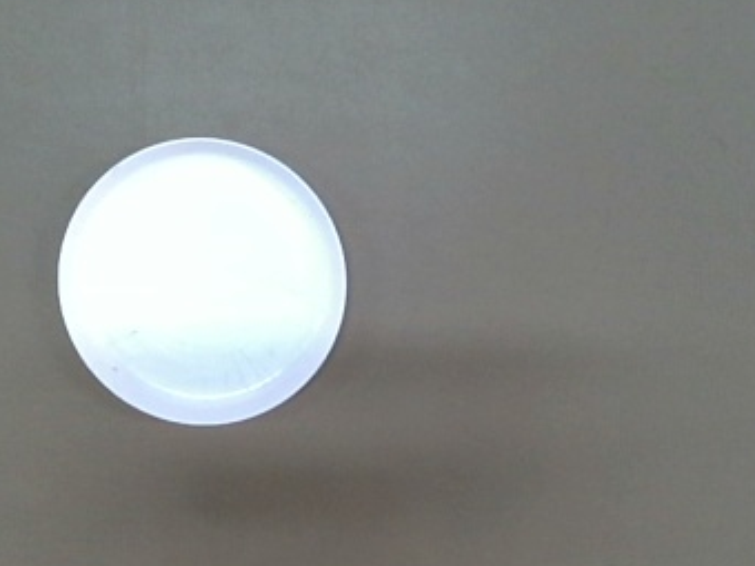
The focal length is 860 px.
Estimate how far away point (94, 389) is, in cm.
58.3
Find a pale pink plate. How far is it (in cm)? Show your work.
Location: (205, 280)
Edge pixels: (58, 281), (347, 281)
Size in the image = 347 - 58 = 289 px
Real size ≈ 18.6 cm
Distance from the camera = focal length · real size / size in the image = 860 · 18.6 / 289 = 55.3 cm
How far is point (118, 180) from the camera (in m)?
0.541
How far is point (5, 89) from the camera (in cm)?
54.3
